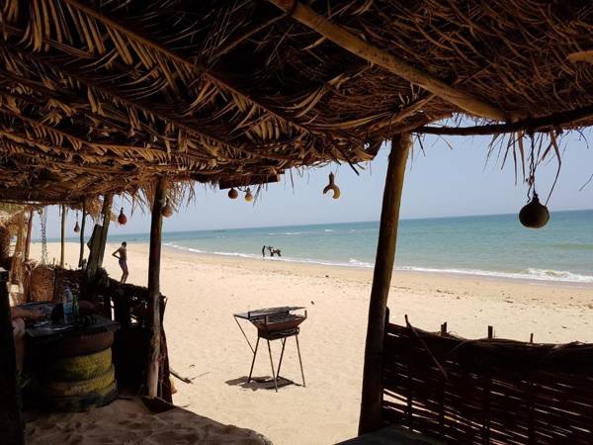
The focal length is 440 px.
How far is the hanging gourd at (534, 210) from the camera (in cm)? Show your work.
Edge pixels: (539, 198), (520, 223)
Real size ~ 15.8 cm
Apparent size = sqrt((539 - 520)**2 + (223 - 198)**2) = 31 px
Distance from the camera = focal length * real size / apparent size = 440 * 15.8 / 31 = 224.3 cm
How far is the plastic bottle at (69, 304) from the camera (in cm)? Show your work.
Edge pixels: (67, 285), (68, 323)
Real size ~ 34.2 cm
Apparent size = sqrt((68 - 67)**2 + (323 - 285)**2) = 38 px
Distance from the camera = focal length * real size / apparent size = 440 * 34.2 / 38 = 396.0 cm
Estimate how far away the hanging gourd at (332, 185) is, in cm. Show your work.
Edge pixels: (332, 172), (332, 198)
Real size ~ 20.5 cm
Apparent size = 198 - 172 = 26 px
Distance from the camera = focal length * real size / apparent size = 440 * 20.5 / 26 = 346.9 cm
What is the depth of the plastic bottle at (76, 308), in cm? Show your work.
Edge pixels: (75, 294), (76, 322)
Real size ~ 25.5 cm
Apparent size = sqrt((76 - 75)**2 + (322 - 294)**2) = 28 px
Distance from the camera = focal length * real size / apparent size = 440 * 25.5 / 28 = 400.7 cm
